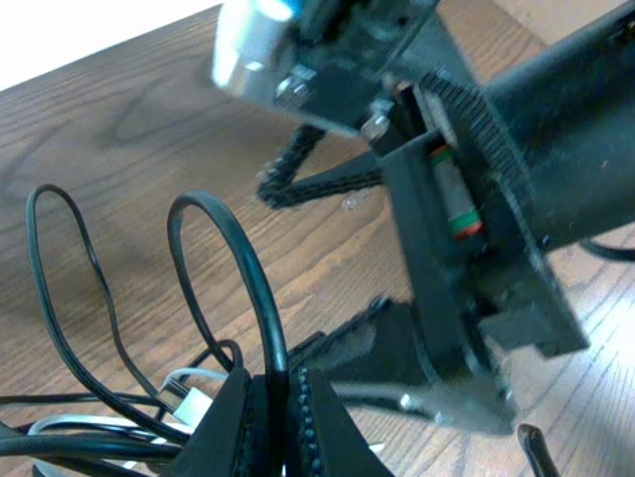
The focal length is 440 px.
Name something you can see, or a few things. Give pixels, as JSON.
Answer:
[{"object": "white cord", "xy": [189, 394]}]

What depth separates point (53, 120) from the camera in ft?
1.328

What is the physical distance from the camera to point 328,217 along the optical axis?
463 millimetres

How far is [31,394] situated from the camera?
0.303 metres

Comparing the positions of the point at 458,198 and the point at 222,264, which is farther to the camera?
the point at 222,264

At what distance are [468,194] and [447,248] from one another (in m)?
0.017

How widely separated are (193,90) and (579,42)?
42.0cm

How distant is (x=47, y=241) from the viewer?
354 mm

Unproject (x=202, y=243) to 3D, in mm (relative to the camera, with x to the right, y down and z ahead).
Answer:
(-108, 4, 403)

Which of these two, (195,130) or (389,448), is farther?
(195,130)

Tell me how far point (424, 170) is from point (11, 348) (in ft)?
1.100

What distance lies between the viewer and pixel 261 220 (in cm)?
43.4

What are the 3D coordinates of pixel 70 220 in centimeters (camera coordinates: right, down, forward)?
(-21.9, -1.6, 36.9)

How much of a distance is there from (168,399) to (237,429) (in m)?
0.304

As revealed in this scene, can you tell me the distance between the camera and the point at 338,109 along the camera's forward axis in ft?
0.369

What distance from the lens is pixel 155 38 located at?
0.494 meters

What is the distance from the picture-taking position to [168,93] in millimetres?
465

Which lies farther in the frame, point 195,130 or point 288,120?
point 288,120
